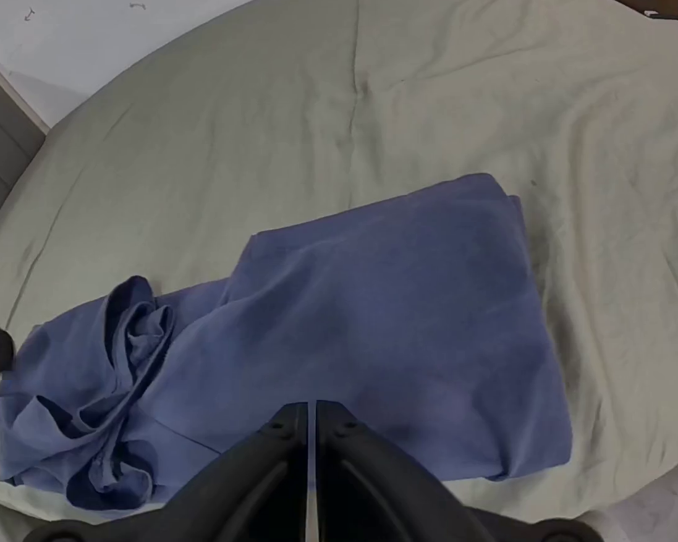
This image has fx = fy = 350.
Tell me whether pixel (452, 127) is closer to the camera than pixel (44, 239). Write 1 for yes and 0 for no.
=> 1
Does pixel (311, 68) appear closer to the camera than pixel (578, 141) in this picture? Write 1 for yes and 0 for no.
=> 0
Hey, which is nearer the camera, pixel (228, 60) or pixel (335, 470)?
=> pixel (335, 470)
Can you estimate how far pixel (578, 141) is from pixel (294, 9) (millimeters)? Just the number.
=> 629
